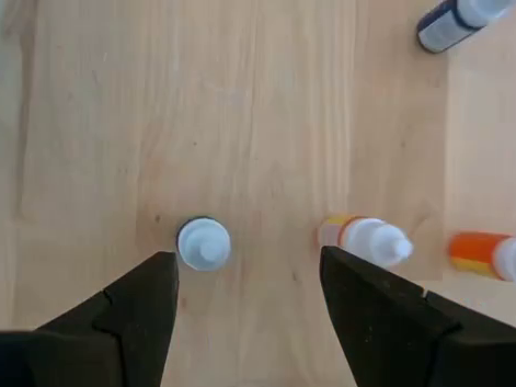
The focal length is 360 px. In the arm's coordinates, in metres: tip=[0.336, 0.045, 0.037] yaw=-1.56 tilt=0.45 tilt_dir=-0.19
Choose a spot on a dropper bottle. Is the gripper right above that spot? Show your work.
Dropper bottle: pixel (203, 243)
Spot straight below the gripper: (230, 249)
Error right in the image ≈ -0.013 m
Error up in the image ≈ 0.004 m
Image right, in the arm's axes = (cos(yaw), sin(yaw)) = (cos(-1.56), sin(-1.56)) = (0.011, -1.000)
Image up, in the arm's axes = (-sin(yaw), cos(yaw)) = (1.000, 0.011)
Move = error right × image right + error up × image up = -0.013 × (0.011, -1.000) + 0.004 × (1.000, 0.011) = (0.004, 0.013) m
Target = tip + move = (0.336, 0.045) + (0.004, 0.013) = (0.340, 0.058) m
Length of the move = √(0.004² + 0.013²) = 0.014 m
Lined up (within 0.02 m)? 0.014 < 0.02, so yes
